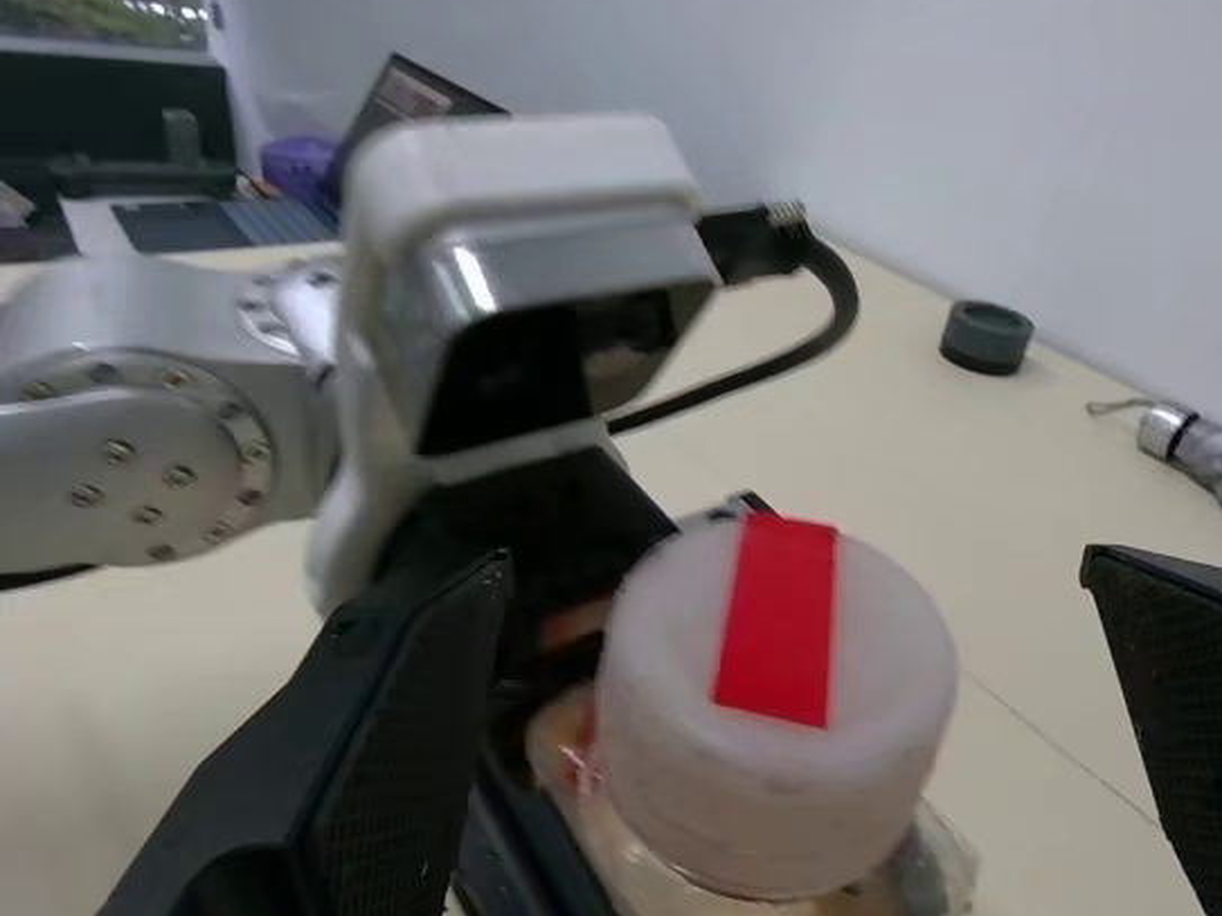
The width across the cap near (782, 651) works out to 3.8 cm.
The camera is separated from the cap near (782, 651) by 9.6 cm.
